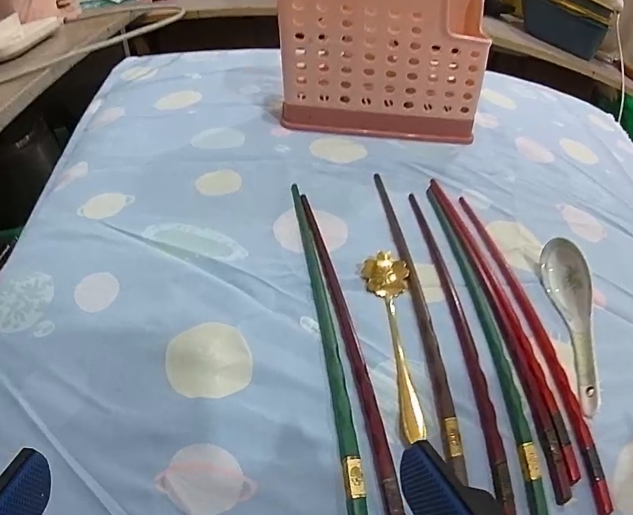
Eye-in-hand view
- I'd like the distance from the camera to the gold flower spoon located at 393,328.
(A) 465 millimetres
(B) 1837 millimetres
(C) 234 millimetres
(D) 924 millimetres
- C
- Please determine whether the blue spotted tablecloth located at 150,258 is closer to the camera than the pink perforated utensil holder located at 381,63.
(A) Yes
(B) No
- A
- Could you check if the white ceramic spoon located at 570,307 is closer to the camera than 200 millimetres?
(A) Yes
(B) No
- B
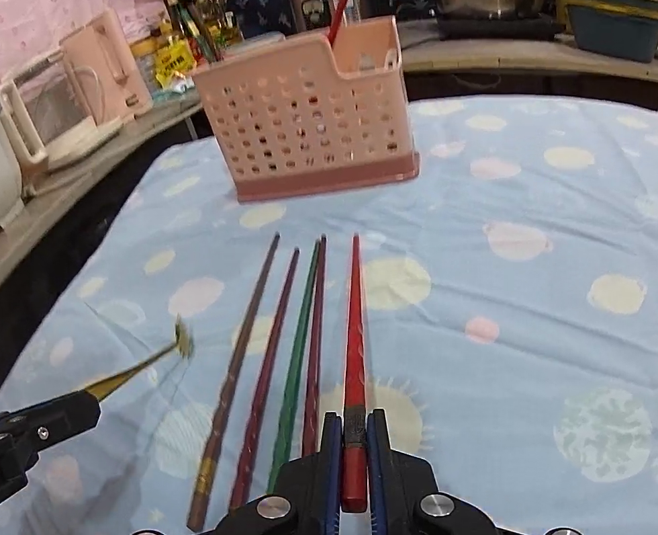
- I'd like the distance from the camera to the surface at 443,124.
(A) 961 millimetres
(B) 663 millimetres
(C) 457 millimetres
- C
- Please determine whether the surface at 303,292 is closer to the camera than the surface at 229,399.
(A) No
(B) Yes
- A
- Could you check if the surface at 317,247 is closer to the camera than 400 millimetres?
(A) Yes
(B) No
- A
